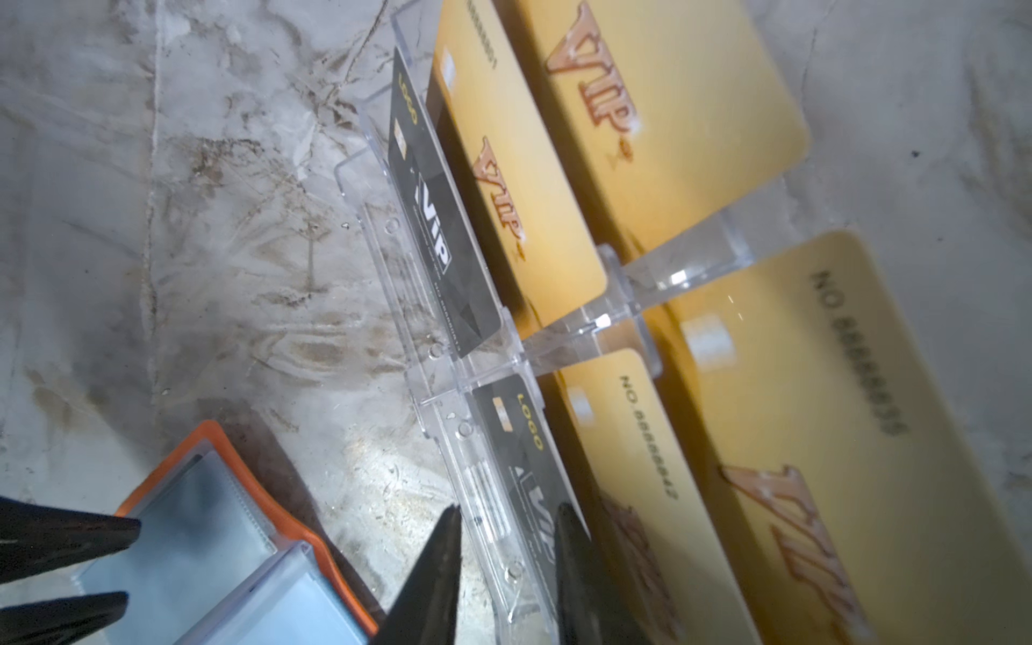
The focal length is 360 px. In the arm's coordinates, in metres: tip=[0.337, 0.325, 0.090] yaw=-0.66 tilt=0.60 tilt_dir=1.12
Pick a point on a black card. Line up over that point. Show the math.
Black card: pixel (524, 464)
Where the gripper would land: (516, 492)
Error right in the image ≈ 0.004 m
Error up in the image ≈ 0.011 m
Image right, in the arm's axes = (cos(yaw), sin(yaw)) = (cos(-0.66), sin(-0.66)) = (0.790, -0.613)
Image up, in the arm's axes = (-sin(yaw), cos(yaw)) = (0.613, 0.790)
Move = error right × image right + error up × image up = 0.004 × (0.790, -0.613) + 0.011 × (0.613, 0.790) = (0.010, 0.006) m
New position = tip + move = (0.337, 0.325) + (0.010, 0.006) = (0.347, 0.331) m
Distance to move = √(0.010² + 0.006²) = 0.012 m
Lined up before moving (within 0.02 m)? 0.012 < 0.02, so yes
